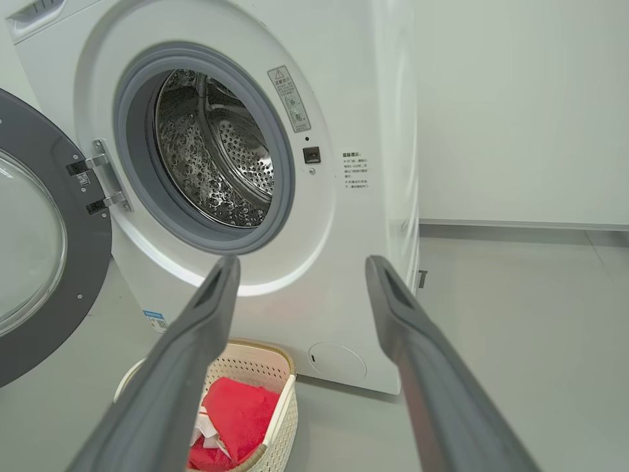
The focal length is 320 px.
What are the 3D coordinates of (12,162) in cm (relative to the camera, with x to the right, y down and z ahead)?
(-42.5, -10.5, 41.9)

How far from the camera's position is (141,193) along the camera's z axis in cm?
56.3

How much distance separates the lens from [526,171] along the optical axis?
89.3 centimetres

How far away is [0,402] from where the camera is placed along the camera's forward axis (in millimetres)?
683

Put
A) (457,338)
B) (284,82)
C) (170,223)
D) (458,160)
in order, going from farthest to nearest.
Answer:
1. (458,160)
2. (457,338)
3. (170,223)
4. (284,82)

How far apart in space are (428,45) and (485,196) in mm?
427

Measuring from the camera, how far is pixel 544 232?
3.407 ft

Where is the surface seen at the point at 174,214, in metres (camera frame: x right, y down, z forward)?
(-0.270, -0.041, 0.601)

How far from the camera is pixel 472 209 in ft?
3.24

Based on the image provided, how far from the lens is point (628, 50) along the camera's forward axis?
71.4 centimetres

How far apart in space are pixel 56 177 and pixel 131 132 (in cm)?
13.6

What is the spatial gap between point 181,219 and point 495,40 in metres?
0.81

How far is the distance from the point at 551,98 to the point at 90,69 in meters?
0.95

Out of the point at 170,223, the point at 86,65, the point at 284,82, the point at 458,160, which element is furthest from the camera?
the point at 458,160

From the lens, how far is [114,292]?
1.07 meters

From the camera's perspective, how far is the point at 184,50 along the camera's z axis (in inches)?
16.21

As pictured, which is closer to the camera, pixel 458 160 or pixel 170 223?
pixel 170 223

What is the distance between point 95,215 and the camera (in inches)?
20.73

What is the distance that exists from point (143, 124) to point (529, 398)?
81.3cm

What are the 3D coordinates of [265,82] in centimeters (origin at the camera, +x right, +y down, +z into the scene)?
(-6.1, -18.5, 40.0)

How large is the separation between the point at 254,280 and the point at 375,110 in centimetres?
33.4

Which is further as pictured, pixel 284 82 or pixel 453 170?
pixel 453 170

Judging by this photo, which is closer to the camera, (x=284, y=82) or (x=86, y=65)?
(x=284, y=82)
